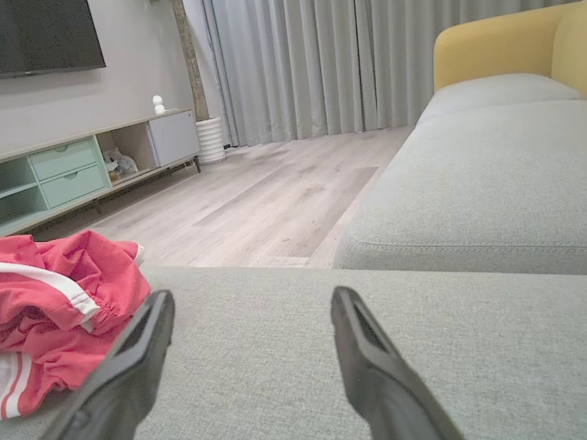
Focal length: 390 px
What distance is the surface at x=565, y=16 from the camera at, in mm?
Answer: 2134
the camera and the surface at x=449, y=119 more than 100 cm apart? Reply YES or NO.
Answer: YES
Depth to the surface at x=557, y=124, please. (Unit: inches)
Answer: 38.5
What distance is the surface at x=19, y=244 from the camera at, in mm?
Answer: 324
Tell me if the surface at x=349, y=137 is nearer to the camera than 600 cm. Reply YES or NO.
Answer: YES
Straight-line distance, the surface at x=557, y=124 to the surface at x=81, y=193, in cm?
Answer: 213.9
